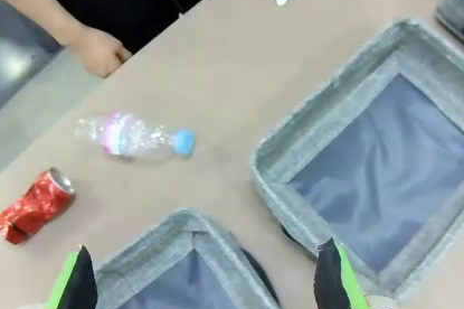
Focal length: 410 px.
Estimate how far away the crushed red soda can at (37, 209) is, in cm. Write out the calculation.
Real size ≈ 5.2 cm
Endpoints: (23, 195), (48, 221)
Size in pixels = sqrt((48 - 23)^2 + (221 - 195)^2) = 36 px
Distance from the camera = focal length * real size / size in pixels = 410 * 5.2 / 36 = 59.2 cm
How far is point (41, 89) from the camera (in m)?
1.985
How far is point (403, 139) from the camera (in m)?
0.453
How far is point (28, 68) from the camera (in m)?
2.070
